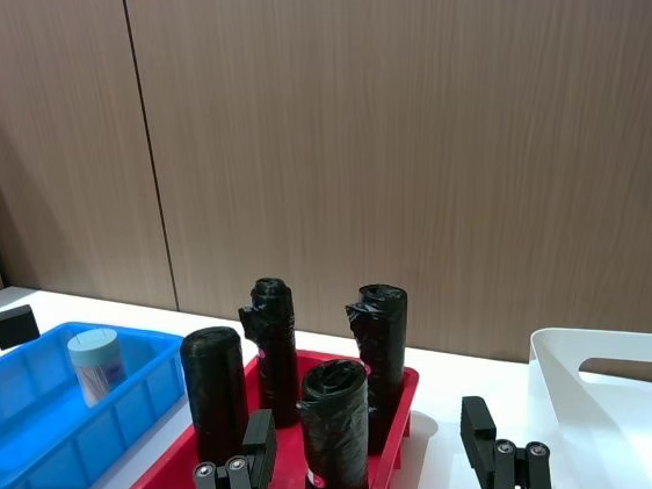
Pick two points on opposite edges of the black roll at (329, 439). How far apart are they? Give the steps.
Real size ≈ 4.2 cm
Edge pixels: (304, 441), (367, 438)
Apparent size = sqrt((367 - 304)^2 + (441 - 438)^2) = 63 px
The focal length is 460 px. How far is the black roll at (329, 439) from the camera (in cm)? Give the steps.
Depth = focal length * real size / apparent size = 460 * 4.2 / 63 = 30.7 cm
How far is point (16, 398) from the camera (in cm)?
50.6
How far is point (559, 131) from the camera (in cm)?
49.9
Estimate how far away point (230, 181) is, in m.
0.65
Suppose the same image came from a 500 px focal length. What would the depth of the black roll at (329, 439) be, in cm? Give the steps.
Depth = focal length * real size / apparent size = 500 * 4.2 / 63 = 33.3 cm
